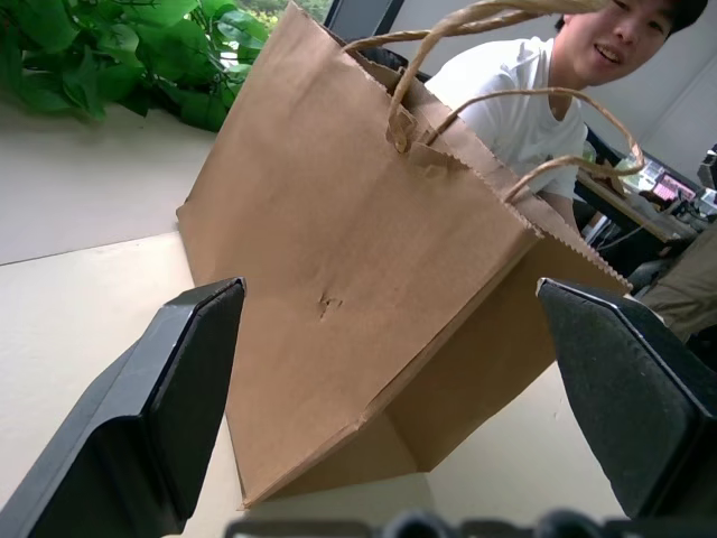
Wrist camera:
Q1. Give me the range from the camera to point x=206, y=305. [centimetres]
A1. 8.0 centimetres

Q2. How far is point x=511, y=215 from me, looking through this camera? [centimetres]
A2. 12.3 centimetres

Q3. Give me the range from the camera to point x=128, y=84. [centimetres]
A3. 37.1 centimetres

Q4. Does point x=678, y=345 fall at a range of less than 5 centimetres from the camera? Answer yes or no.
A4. no

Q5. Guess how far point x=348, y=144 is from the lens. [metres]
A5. 0.176 metres

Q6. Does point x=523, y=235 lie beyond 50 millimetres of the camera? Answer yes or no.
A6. yes

